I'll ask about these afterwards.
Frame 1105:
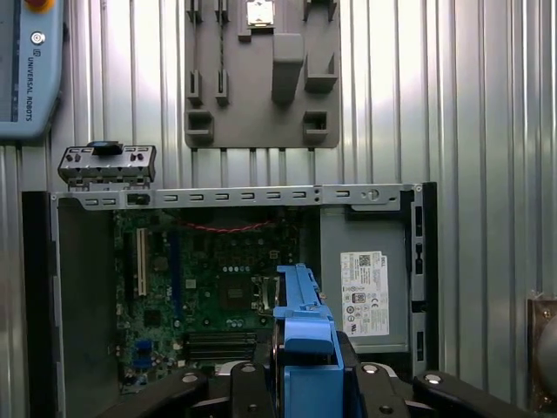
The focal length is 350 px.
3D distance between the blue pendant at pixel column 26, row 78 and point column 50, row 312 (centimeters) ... 31.0
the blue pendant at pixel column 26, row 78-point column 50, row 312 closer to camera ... point column 50, row 312
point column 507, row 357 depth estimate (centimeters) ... 47.3
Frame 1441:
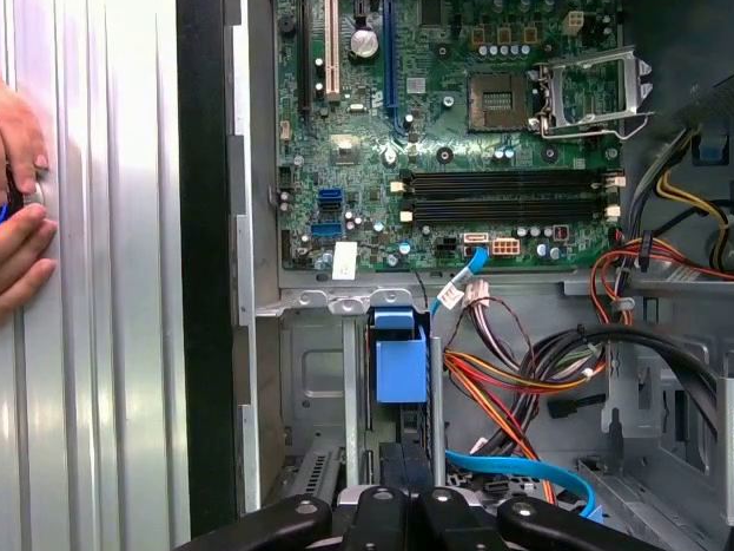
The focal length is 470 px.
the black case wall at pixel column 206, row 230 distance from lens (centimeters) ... 18.4
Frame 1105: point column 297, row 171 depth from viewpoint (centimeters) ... 46.5
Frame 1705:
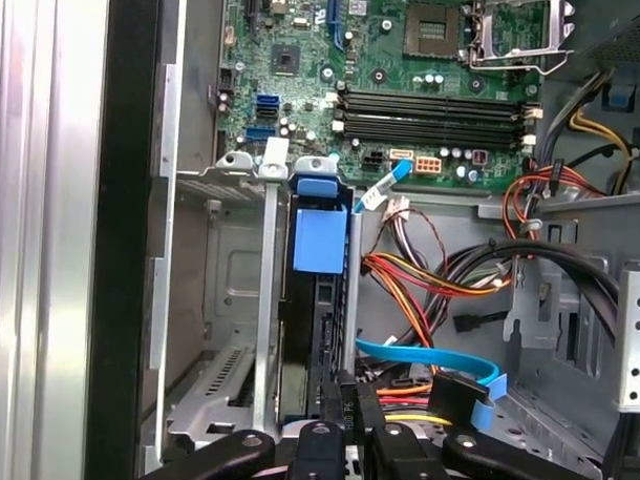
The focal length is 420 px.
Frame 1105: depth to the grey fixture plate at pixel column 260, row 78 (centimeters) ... 45.7
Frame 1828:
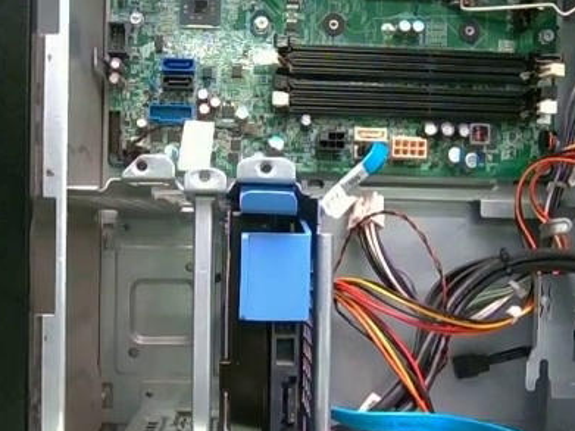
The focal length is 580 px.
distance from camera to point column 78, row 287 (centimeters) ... 27.0
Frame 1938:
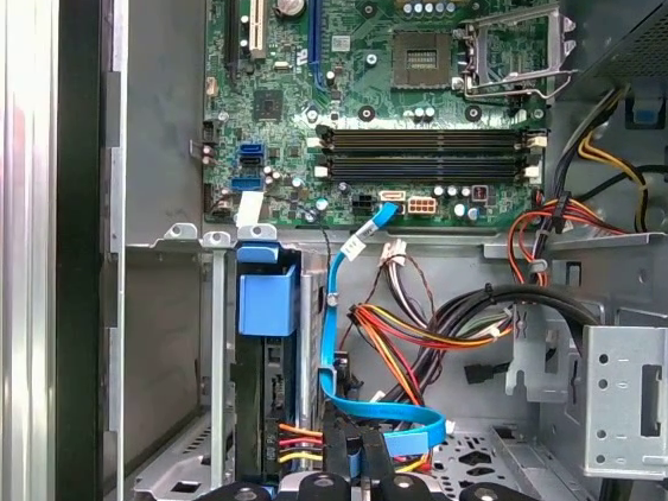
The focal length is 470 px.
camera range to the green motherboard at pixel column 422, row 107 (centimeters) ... 34.1
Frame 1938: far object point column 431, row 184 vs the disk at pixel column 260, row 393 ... point column 431, row 184
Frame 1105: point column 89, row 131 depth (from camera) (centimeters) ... 46.1
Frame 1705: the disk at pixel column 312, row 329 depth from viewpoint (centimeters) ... 18.2
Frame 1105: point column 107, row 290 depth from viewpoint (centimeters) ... 42.3
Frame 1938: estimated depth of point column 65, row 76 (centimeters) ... 19.5
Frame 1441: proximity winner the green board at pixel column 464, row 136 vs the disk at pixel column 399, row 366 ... disk
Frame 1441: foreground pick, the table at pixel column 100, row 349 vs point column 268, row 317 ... point column 268, row 317
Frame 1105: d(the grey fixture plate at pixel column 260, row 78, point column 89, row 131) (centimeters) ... 24.2
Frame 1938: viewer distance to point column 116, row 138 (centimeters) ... 19.9
